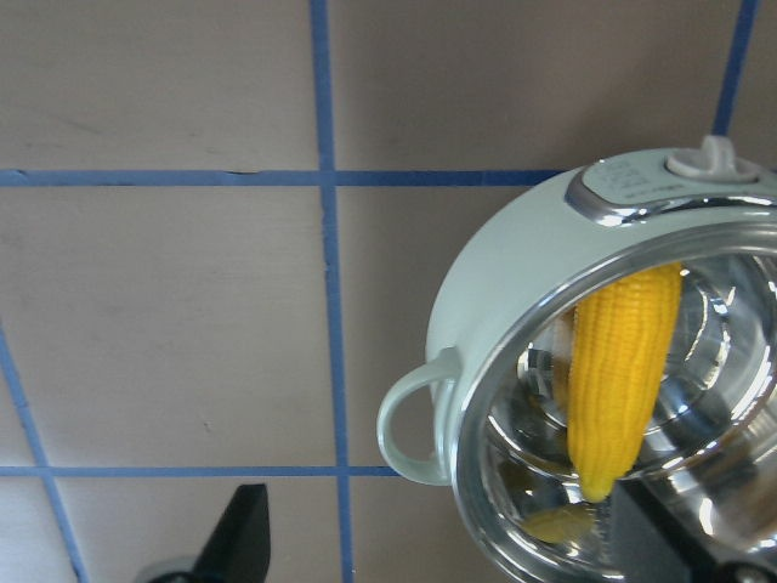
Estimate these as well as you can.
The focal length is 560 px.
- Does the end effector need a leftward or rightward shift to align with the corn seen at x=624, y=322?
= right
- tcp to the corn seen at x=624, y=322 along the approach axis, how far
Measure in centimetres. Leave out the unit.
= 13.0
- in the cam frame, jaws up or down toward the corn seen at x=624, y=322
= up
